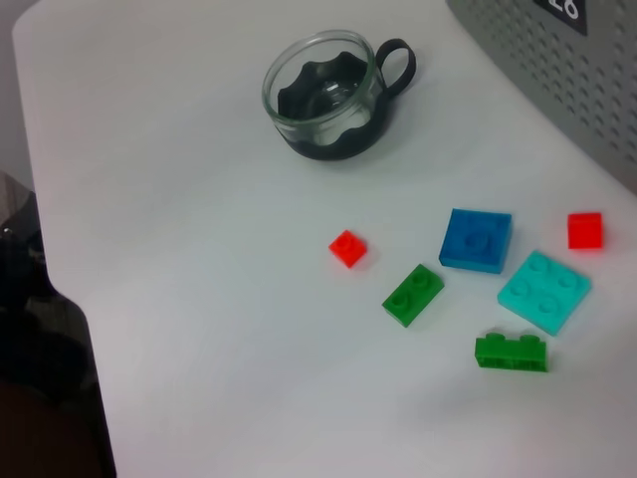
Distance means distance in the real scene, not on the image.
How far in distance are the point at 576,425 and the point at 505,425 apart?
31mm

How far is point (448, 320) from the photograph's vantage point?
12.38 inches

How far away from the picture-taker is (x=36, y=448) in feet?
3.46

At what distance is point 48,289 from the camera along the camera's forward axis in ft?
3.98

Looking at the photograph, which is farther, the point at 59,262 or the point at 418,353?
the point at 59,262

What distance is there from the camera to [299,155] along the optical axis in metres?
0.41

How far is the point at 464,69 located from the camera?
0.39 meters

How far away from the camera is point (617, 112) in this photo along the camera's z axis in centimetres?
26.3

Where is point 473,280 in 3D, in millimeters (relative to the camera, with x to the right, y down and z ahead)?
(78, 21, 320)

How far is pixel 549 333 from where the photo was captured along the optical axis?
28.8 cm

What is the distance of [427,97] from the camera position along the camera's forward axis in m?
0.39

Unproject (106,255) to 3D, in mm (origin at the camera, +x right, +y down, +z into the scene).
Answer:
(-157, 10, 435)

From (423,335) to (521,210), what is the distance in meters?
0.09

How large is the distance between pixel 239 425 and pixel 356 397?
0.07 meters

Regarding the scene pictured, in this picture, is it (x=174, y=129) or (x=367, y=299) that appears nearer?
(x=367, y=299)

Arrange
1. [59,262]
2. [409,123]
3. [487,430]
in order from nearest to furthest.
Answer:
[487,430]
[409,123]
[59,262]

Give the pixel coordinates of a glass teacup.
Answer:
(323, 95)

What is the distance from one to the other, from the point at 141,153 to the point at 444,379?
300 millimetres
